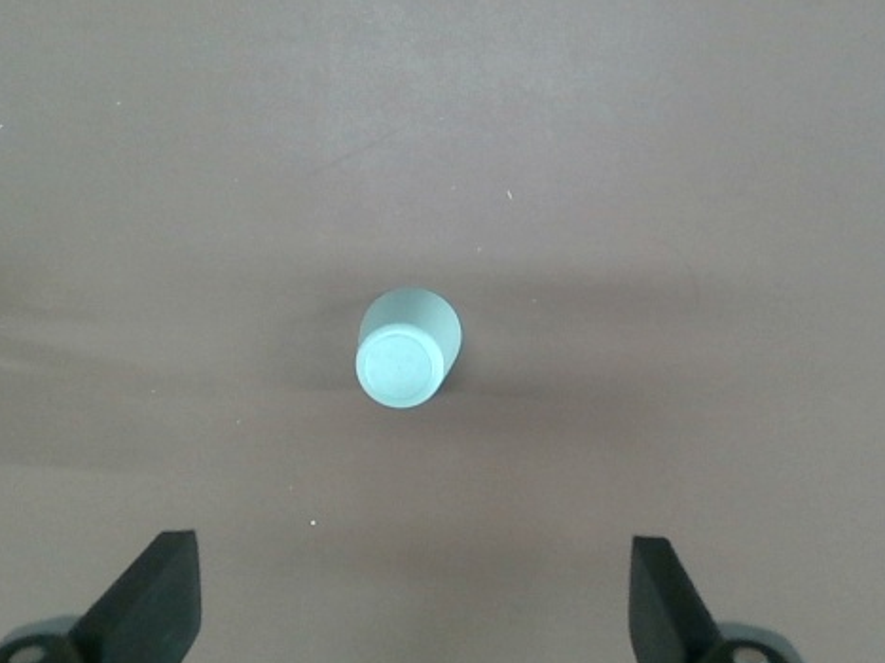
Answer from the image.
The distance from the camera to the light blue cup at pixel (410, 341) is 46 cm.
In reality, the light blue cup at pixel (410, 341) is 6 cm wide.
